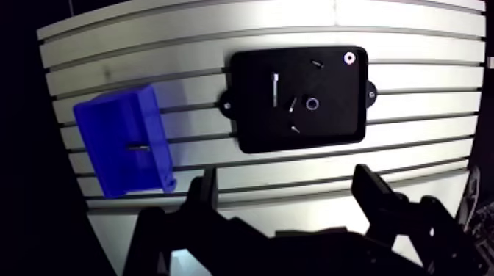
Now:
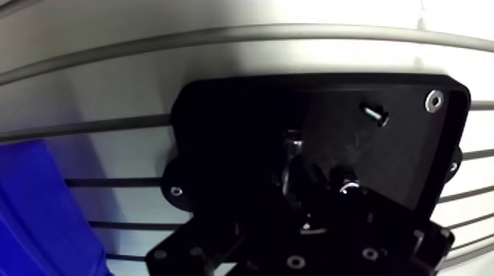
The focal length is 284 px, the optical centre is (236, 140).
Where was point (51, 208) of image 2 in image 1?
[154, 118]
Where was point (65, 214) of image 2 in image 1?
[159, 127]
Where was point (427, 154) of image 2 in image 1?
[353, 87]
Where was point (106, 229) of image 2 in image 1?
[177, 144]
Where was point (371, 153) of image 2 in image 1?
[320, 85]
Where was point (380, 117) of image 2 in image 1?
[320, 64]
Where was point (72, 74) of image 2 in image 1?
[178, 48]
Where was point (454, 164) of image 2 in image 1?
[372, 93]
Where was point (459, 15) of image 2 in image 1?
[356, 16]
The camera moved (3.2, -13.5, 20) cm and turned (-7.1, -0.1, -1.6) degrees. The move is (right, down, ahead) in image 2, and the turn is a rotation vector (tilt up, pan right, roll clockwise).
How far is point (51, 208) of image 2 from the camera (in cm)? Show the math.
Same point in image 1: (154, 118)
Lens distortion: too large to triangulate
Depth by eye ≈ 18.2 cm
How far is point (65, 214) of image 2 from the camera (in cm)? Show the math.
Same point in image 1: (159, 127)
Lens distortion: too large to triangulate
Depth by eye ≈ 19.8 cm
